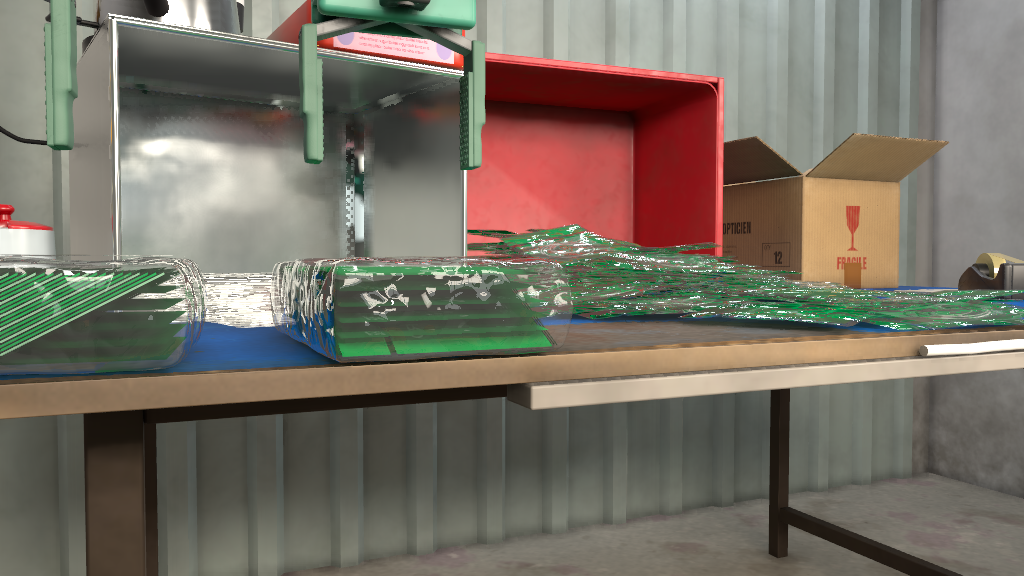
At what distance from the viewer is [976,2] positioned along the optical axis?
8.859ft

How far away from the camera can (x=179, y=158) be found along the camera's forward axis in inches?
40.18

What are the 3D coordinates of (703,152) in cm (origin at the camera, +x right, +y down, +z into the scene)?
(38.0, -26.9, 156.1)

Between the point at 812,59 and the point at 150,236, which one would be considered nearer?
the point at 150,236

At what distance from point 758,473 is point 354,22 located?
235.2 cm

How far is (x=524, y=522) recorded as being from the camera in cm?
222.5

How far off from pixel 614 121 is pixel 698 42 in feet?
2.654

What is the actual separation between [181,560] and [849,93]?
2.464 m

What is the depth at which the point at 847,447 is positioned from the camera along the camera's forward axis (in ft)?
8.937

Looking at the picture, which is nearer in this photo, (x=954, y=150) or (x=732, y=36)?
(x=732, y=36)

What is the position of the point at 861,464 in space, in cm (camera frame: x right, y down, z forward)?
(120.9, 61.1, 272.1)

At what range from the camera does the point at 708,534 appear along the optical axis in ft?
7.336

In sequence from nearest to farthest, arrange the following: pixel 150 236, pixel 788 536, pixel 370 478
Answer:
pixel 150 236, pixel 370 478, pixel 788 536

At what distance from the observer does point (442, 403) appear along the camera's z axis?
2.114 m

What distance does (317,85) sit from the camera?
539mm

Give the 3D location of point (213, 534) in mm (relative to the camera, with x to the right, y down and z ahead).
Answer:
(-717, 592, 1888)

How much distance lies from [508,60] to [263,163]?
1.595 ft

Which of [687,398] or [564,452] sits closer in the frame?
[564,452]

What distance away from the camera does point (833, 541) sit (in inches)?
74.28

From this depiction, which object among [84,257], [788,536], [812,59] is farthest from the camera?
[812,59]

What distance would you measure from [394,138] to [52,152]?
3.564ft

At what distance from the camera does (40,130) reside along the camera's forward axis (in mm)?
1715

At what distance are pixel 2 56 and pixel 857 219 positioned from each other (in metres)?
1.844
